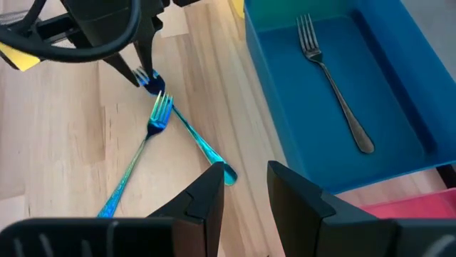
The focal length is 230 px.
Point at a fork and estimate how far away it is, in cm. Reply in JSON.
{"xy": [308, 38], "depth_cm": 33.2}
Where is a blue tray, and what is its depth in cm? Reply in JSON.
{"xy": [392, 77], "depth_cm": 30.3}
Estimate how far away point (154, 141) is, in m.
0.284
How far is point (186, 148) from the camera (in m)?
0.282
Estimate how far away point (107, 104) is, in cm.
30.1
